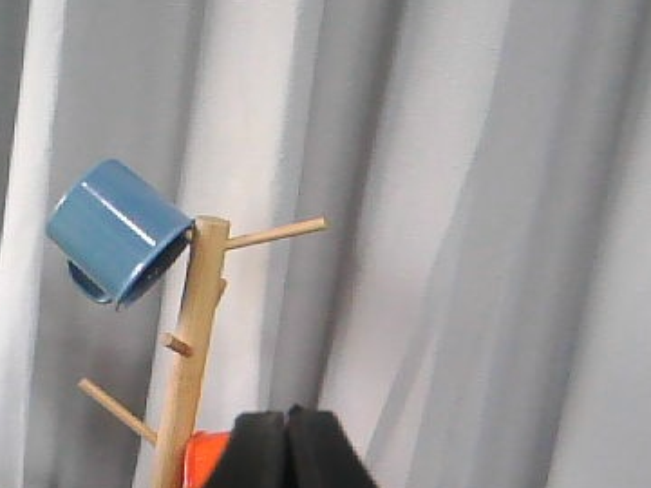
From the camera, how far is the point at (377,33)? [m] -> 0.639 metres.
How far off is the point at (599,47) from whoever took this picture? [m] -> 0.618 metres.
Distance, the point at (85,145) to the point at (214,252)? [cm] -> 18.1 centimetres.
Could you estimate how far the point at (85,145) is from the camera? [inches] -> 26.1 inches.
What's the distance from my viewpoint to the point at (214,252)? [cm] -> 54.3 centimetres.
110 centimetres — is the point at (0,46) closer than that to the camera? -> Yes.
